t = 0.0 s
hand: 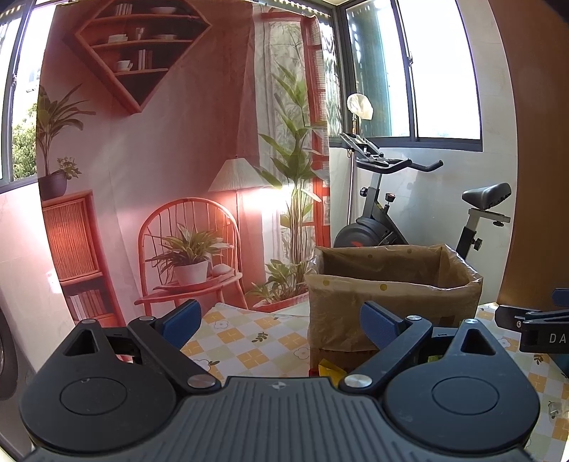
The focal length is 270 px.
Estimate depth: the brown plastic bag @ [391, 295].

368 millimeters.

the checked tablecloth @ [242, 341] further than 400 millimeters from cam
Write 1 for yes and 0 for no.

1

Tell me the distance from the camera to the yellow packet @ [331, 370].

420 millimeters.

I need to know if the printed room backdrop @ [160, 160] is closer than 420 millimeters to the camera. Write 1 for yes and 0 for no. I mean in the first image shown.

0

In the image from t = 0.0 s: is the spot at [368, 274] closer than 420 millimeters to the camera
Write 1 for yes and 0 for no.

0

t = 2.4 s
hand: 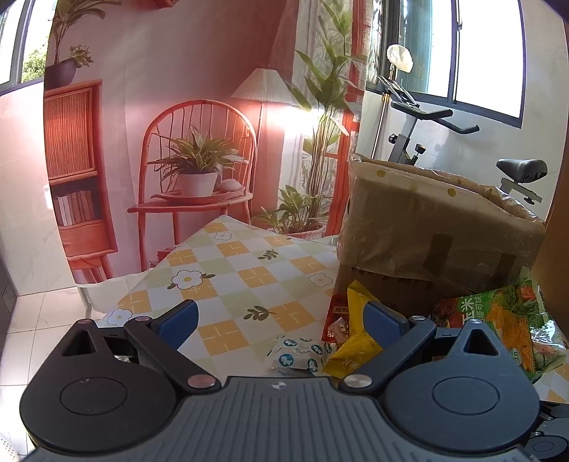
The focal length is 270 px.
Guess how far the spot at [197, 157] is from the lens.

826 millimeters.

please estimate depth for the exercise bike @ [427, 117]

852 millimeters.

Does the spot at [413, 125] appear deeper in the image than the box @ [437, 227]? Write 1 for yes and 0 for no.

1

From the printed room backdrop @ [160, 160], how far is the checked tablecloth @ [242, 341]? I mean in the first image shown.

648 millimeters.

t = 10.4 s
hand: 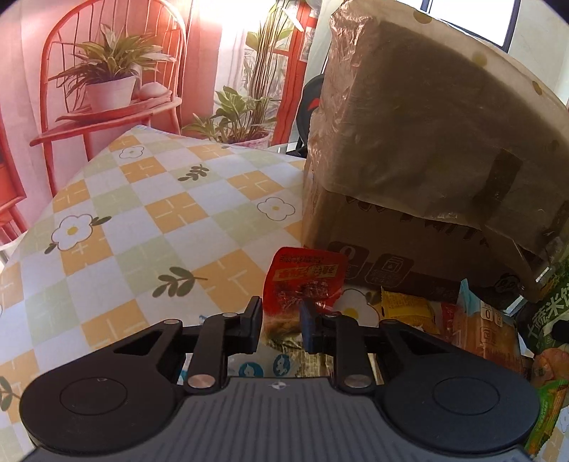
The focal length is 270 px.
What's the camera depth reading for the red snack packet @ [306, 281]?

211 millimeters.

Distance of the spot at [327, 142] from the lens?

175 millimeters.

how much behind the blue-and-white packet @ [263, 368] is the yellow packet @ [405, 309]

65 millimeters.

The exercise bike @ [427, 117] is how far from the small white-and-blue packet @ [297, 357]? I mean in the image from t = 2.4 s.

1007 millimeters.

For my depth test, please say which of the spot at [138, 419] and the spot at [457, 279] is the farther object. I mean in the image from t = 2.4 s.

The spot at [457, 279].

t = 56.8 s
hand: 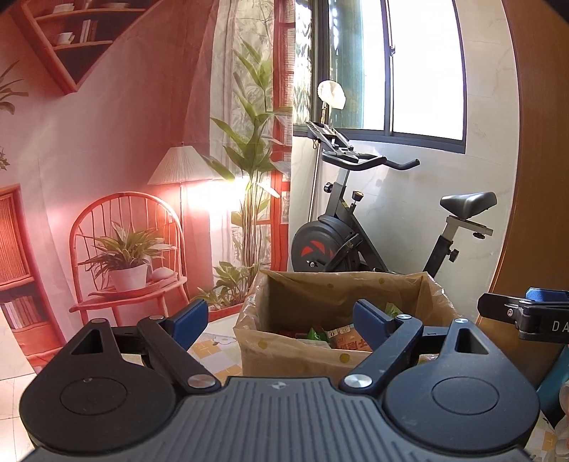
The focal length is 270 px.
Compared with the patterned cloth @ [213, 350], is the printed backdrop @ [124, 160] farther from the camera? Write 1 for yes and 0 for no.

1

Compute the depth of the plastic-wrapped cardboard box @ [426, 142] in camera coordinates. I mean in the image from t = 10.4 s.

137 millimeters.

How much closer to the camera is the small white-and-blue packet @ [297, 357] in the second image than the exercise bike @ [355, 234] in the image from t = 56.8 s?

957 millimeters.

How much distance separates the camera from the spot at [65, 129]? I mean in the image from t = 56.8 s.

520 millimeters.

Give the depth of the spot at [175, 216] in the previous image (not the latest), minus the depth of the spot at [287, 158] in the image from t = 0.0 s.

-846 millimeters.

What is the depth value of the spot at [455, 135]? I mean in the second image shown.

1144 millimeters.

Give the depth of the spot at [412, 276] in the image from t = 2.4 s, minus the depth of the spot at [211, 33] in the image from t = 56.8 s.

-386 millimeters.

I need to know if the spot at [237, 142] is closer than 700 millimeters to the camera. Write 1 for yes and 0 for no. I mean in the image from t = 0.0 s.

0

